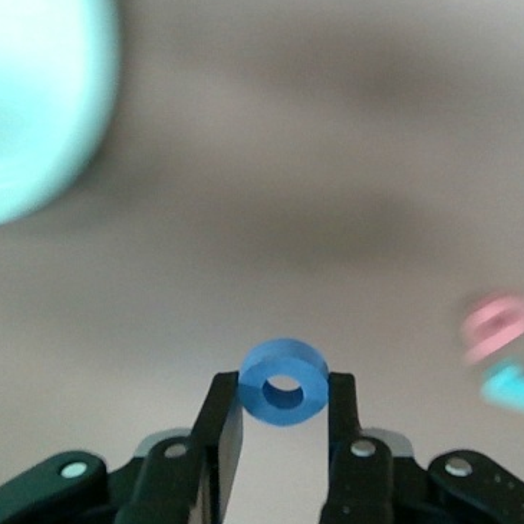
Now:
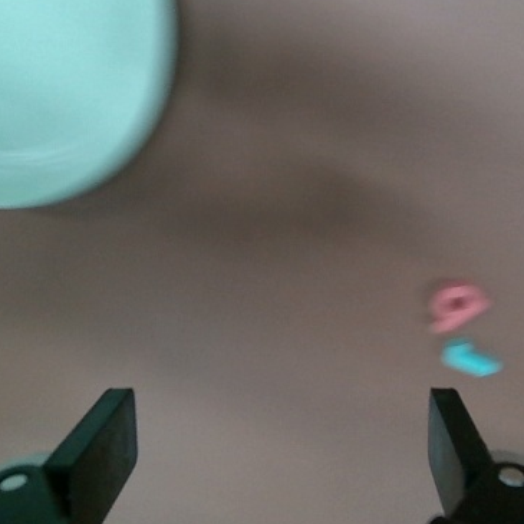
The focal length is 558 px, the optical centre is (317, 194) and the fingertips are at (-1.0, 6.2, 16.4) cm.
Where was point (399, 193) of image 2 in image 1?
[422, 190]
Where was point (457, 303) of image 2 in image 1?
[500, 319]
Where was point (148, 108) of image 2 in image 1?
[96, 99]
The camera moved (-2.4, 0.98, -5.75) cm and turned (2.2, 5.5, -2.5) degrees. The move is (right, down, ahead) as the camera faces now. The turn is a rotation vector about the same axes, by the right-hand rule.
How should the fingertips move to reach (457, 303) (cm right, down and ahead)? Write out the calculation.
In image 1: (500, 319)
Lens distortion: small
Corrected for the turn = (500, 319) rotated by (-2.2, -5.5, 2.5) degrees = (438, 345)
Shift in y = 345 - 303 = 42 px
Pixels from centre = 345 - 194 = 151 px
Depth = (focal length * move down - pixels from centre * move ahead) / shift = (558 * 0.98 - 151 * (-5.75)) / 42 = (546.84 - (-868.25)) / 42 = 1415.09 / 42 = 33.7 cm
Right of the camera = (x - centre x) * depth / focal length = (457 - 317) * 33.7 / 558 = 8.5 cm
Down from the camera = (y - centre y) * depth / focal length = (303 - 194) * 33.7 / 558 = 6.6 cm
Offset = (right, down, depth) - fingertips = (8.5, 6.6, 33.7) - (-1.0, 6.2, 16.4) = (9.5, 0.4, 17.3) cm
Between the fingers? no
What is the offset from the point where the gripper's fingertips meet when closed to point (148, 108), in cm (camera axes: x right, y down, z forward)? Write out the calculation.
In image 1: (96, 99)
Lens distortion: small
Corrected for the turn = (96, 99) rotated by (-2.2, -5.5, 2.5) degrees = (37, 106)
Shift in x = 37 - 148 = -111 px
Pixels from centre = 37 - 317 = -280 px
Depth = (focal length * move right - pixels from centre * move ahead) / shift = (558 * (-2.4) - (-280) * (-5.75)) / (-111) = (-1339.2 - 1610) / (-111) = -2949.2 / (-111) = 26.6 cm
Right of the camera = (x - centre x) * depth / focal length = (148 - 317) * 26.6 / 558 = -8.1 cm
Down from the camera = (y - centre y) * depth / focal length = (108 - 194) * 26.6 / 558 = -4.1 cm
Offset = (right, down, depth) - fingertips = (-8.1, -4.1, 26.6) - (-1.0, 6.2, 16.4) = (-7.1, -10.3, 10.2) cm
Between the fingers? no
